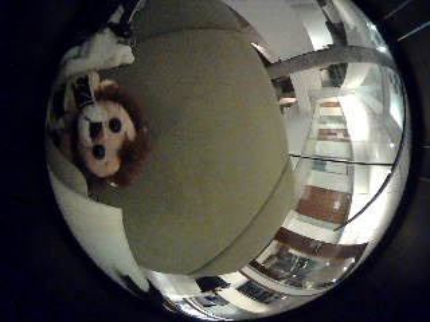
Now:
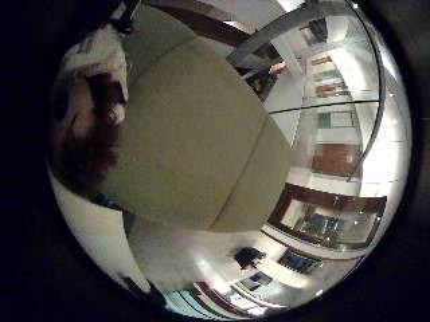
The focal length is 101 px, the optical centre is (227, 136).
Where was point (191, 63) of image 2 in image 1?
[231, 57]
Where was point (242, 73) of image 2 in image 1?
hidden
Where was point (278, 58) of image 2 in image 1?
[291, 92]
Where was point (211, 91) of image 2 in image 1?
[247, 112]
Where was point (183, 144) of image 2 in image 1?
[176, 194]
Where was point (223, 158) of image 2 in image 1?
[231, 216]
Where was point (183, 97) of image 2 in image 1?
[202, 104]
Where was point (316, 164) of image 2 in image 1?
[301, 207]
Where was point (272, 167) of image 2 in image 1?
[274, 217]
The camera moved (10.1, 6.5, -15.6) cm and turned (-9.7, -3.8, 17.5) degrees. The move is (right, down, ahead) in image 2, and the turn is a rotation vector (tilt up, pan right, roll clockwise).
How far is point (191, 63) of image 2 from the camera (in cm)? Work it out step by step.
Same point in image 1: (231, 57)
Lens distortion: too large to triangulate
Depth ≈ 32.9 cm
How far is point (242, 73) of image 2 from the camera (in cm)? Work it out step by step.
Same point in image 1: hidden, so can't triangulate
Depth ≈ 591.9 cm
